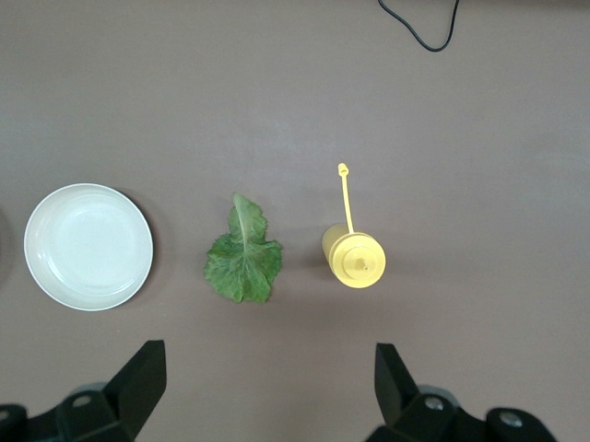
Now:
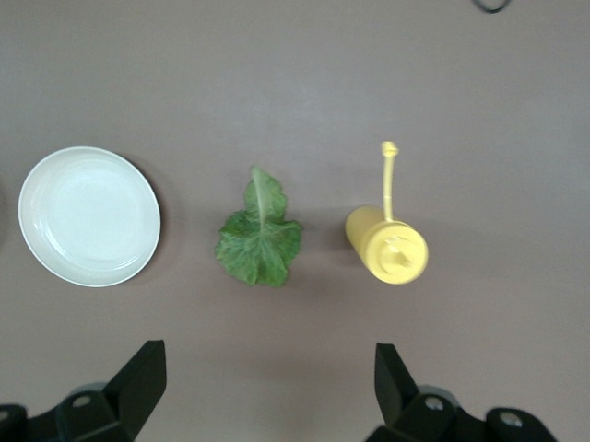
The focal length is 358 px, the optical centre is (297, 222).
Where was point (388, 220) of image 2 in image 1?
[351, 232]
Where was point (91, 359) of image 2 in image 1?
[90, 382]
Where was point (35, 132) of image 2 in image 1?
[40, 173]
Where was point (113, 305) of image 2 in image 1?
[111, 328]
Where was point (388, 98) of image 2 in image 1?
[352, 127]
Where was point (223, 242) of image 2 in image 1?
[210, 263]
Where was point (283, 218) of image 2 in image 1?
[264, 239]
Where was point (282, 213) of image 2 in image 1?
[263, 234]
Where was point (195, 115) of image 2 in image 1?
[182, 151]
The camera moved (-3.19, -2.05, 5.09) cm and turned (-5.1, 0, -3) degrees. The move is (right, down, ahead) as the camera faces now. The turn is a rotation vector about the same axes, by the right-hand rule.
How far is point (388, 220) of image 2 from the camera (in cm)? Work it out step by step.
In image 1: (351, 232)
Lens distortion: small
Corrected for the turn = (351, 232) rotated by (5.1, 0, 3) degrees = (351, 203)
Disparity in x = 351 - 388 = -37 px
Pixels from centre = 351 - 297 = 54 px
Depth = (focal length × move right - pixels from centre × move ahead) / disparity = (358 × (-3.19) - 54 × 5.09) / (-37) = (-1142.02 - 274.86) / (-37) = -1416.88 / (-37) = 38.3 cm
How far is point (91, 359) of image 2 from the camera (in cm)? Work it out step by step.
In image 1: (90, 382)
Lens distortion: small
Corrected for the turn = (90, 382) rotated by (5.1, 0, 3) degrees = (90, 335)
Disparity in y = 335 - 359 = -24 px
Pixels from centre = 335 - 222 = 113 px
Depth = (focal length × move down - pixels from centre × move ahead) / disparity = (358 × (-2.05) - 113 × 5.09) / (-24) = (-733.9 - 575.17) / (-24) = -1309.07 / (-24) = 54.5 cm
